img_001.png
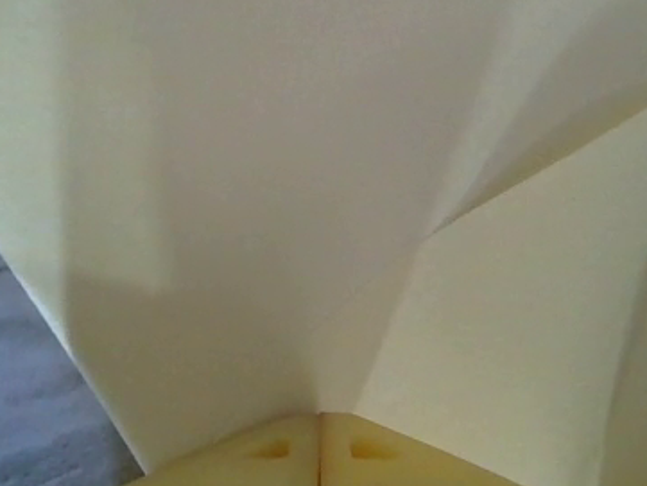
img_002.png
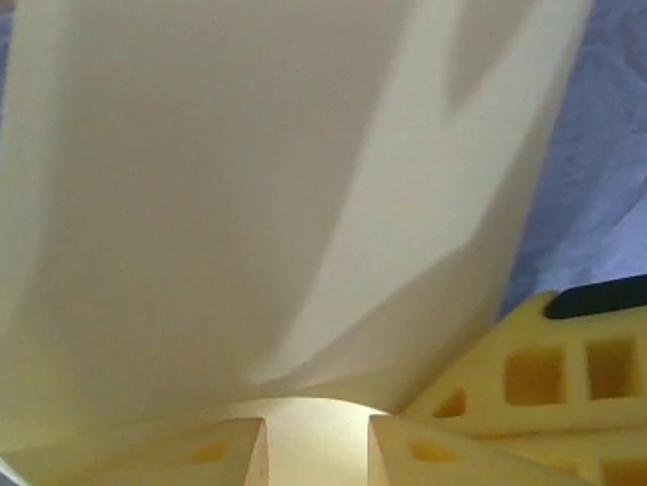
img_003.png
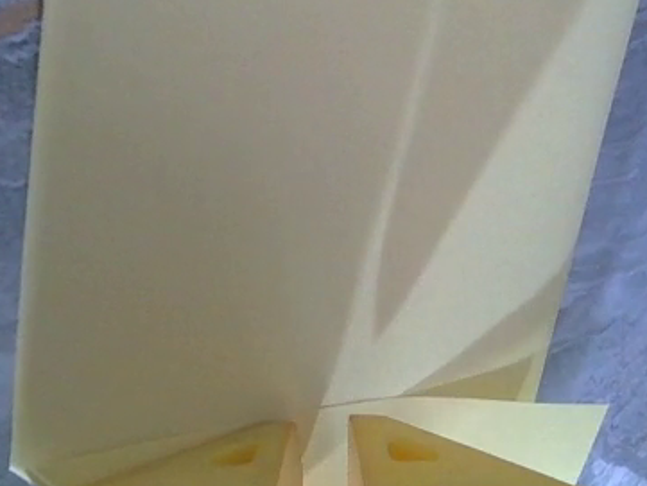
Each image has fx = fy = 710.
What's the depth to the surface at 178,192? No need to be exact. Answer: Roughly 7 centimetres from the viewpoint.
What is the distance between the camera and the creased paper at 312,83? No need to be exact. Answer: Estimated at 8 centimetres.
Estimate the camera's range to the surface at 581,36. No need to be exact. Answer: 11 centimetres from the camera.
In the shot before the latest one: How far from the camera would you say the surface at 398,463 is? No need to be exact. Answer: Around 8 centimetres.
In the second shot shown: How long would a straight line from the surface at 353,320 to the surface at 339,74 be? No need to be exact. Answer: I'd say 4 centimetres.
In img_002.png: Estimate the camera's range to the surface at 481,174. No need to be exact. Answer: Roughly 12 centimetres.
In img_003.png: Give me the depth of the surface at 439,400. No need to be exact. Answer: The depth is 12 centimetres.
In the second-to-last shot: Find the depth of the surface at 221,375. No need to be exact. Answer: It's 9 centimetres away.
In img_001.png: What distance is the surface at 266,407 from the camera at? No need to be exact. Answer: Somewhere near 9 centimetres.
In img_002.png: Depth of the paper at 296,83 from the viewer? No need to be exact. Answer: The camera is 9 centimetres from the paper at 296,83.
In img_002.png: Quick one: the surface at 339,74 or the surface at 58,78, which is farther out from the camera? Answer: The surface at 339,74 lies farther out.
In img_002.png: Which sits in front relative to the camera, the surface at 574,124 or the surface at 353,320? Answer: The surface at 353,320 is closer to the camera.
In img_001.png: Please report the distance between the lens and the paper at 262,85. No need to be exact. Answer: Close to 7 centimetres.
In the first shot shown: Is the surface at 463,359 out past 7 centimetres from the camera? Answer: yes
